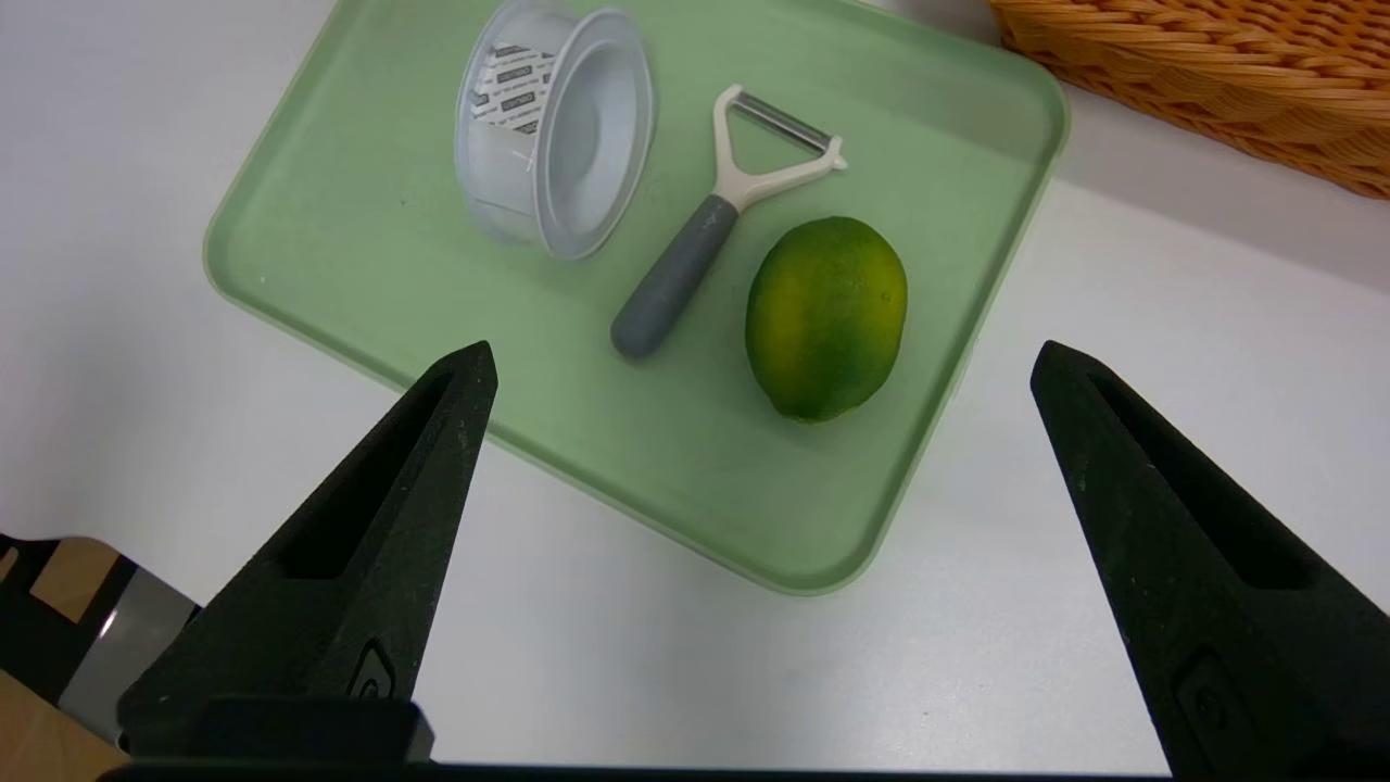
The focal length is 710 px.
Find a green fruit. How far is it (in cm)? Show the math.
Position in the image: (828, 297)
Edge pixels: (813, 421), (838, 218)
Size in pixels = √((838 − 813)² + (421 − 218)²) = 205 px
Physical size ≈ 8.1 cm
Depth = focal length × physical size ÷ size in pixels = 710 × 8.1 ÷ 205 = 28.1 cm
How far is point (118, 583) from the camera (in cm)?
47.7
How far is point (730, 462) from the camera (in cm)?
32.3
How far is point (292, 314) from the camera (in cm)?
37.0
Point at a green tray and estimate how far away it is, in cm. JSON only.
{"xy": [350, 251], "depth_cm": 37.2}
